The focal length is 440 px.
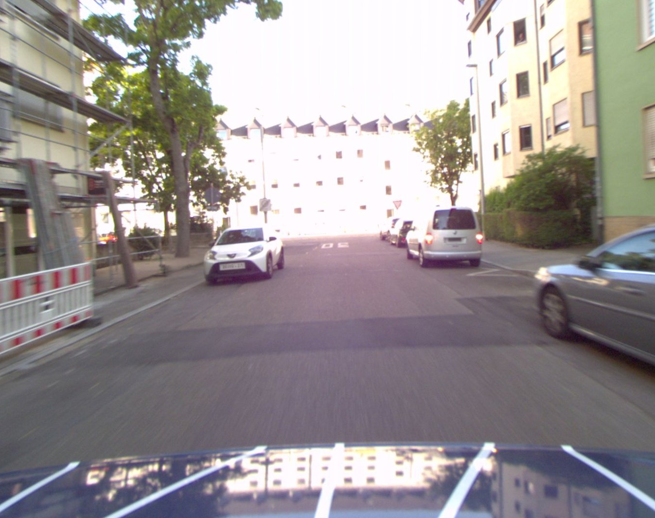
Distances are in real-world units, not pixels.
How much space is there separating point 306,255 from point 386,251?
3.68 metres

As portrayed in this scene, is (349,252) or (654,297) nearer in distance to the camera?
(654,297)

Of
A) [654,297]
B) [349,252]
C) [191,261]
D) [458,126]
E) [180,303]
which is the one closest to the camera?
[654,297]

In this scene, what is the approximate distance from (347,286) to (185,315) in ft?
12.2

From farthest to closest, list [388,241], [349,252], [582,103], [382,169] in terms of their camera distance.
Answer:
1. [382,169]
2. [388,241]
3. [349,252]
4. [582,103]

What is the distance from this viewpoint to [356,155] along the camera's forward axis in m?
52.3

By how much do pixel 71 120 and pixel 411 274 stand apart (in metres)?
11.1

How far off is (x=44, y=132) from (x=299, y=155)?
1603 inches

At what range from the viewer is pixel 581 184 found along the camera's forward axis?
50.2 feet

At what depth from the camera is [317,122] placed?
51150 millimetres

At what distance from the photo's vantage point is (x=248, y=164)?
166ft

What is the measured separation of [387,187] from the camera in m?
57.1

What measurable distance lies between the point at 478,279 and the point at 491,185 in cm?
2000

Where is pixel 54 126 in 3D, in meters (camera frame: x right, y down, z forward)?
(-7.72, -3.76, 12.51)

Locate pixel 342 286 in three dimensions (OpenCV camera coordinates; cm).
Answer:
(37, 63, 1057)

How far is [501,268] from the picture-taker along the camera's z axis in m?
12.9

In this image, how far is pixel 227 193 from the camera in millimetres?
28869

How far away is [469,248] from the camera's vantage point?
12398 millimetres

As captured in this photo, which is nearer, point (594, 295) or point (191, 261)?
point (594, 295)

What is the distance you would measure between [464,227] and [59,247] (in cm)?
1031

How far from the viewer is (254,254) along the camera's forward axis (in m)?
11.9

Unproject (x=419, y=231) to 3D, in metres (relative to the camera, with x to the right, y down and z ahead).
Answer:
(2.83, -0.88, 13.30)

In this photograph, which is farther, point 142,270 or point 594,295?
point 142,270
